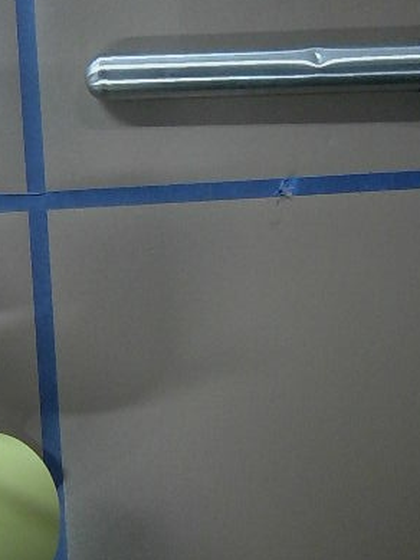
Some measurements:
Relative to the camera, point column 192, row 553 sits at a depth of 36.6 centimeters.
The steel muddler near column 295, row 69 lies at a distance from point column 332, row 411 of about 18.1 centimeters.
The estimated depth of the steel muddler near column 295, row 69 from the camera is 33.8 centimeters.
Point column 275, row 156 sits 35.7 centimeters from the camera.
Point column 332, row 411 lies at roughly 36.9 centimeters from the camera.
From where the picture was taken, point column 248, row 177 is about 35.7 centimeters away.
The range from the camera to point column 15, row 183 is 34.5 centimeters.
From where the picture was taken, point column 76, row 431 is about 35.6 centimeters away.
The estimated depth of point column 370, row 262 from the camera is 36.6 centimeters.
